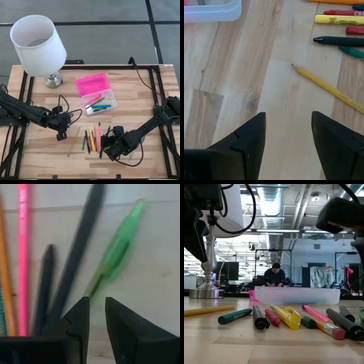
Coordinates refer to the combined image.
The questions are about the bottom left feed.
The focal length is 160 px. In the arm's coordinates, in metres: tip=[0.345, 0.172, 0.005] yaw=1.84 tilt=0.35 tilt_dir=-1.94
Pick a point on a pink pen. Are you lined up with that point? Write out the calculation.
Pink pen: pixel (23, 259)
Spot straight below the gripper: (102, 295)
Error right in the image: about -0.067 m
Error up in the image: about 0.027 m
Image right, in the arm's axes = (cos(yaw), sin(yaw)) = (cos(1.84), sin(1.84)) = (-0.266, 0.964)
Image up, in the arm's axes = (-sin(yaw), cos(yaw)) = (-0.964, -0.266)
Move = error right * image right + error up * image up = -0.067 * (-0.266, 0.964) + 0.027 * (-0.964, -0.266) = (-0.008, -0.072) m
Goal = tip + move = (0.345, 0.172) + (-0.008, -0.072) = (0.337, 0.100) m
Distance to move = sqrt((-0.008)^2 + (-0.072)^2) = 0.072 m
Lined up (within 0.02 m)? 0.072 >= 0.02, so no
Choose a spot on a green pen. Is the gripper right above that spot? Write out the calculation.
Green pen: pixel (119, 249)
Spot straight below the gripper: (102, 295)
Error right in the image: about 0.013 m
Error up in the image: about 0.035 m
Image right, in the arm's axes = (cos(yaw), sin(yaw)) = (cos(1.84), sin(1.84)) = (-0.266, 0.964)
Image up, in the arm's axes = (-sin(yaw), cos(yaw)) = (-0.964, -0.266)
Move = error right * image right + error up * image up = 0.013 * (-0.266, 0.964) + 0.035 * (-0.964, -0.266) = (-0.037, 0.003) m
Goal = tip + move = (0.345, 0.172) + (-0.037, 0.003) = (0.308, 0.175) m
Distance to move = sqrt((-0.037)^2 + 0.003^2) = 0.037 m
Lined up (within 0.02 m)? 0.037 >= 0.02, so no
